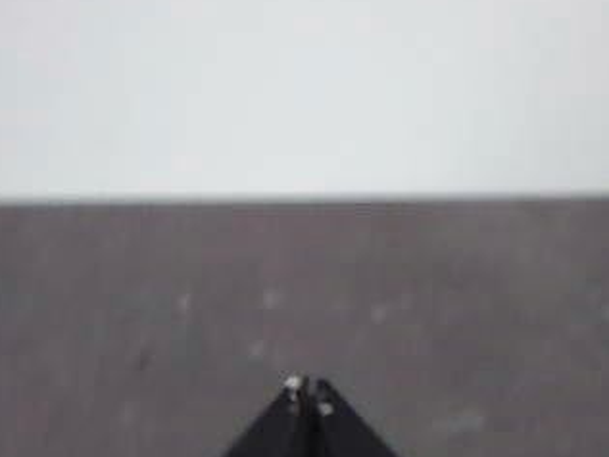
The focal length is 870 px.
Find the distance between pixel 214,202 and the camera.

806 millimetres

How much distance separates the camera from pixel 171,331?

602 millimetres

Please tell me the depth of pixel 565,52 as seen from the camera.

796 millimetres

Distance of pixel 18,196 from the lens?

780 millimetres

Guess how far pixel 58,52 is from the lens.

734 millimetres

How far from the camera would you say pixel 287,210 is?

796 millimetres

